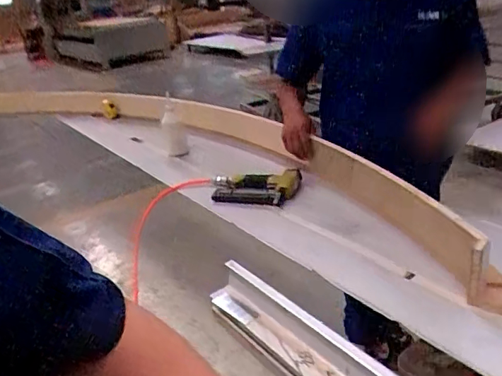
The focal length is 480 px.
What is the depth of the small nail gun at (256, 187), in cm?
116.6
